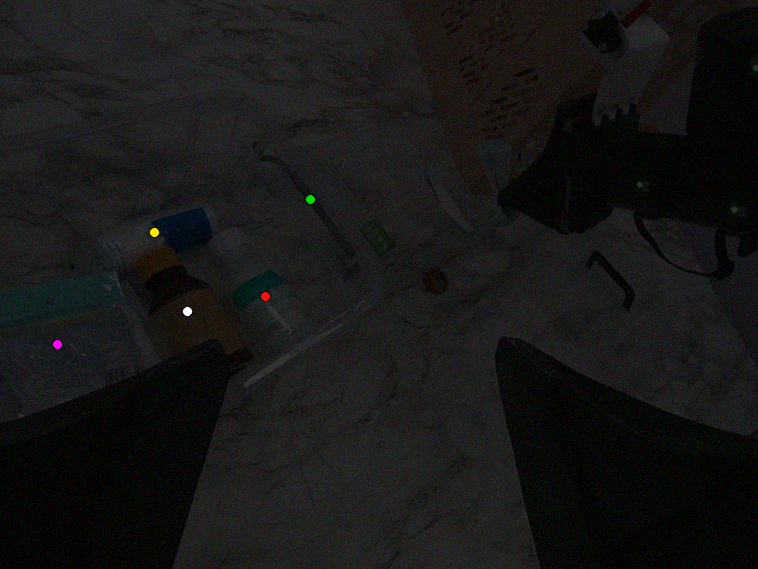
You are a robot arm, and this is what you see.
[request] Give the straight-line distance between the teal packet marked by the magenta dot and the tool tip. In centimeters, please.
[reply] 20.4 centimeters
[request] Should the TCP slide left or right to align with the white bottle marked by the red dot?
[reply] left
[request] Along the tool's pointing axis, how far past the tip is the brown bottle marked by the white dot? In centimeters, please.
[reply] 10.1 centimeters
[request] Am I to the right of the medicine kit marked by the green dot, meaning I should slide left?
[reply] yes
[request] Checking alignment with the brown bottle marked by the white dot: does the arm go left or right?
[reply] left
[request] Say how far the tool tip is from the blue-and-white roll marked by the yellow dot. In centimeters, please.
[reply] 23.5 centimeters
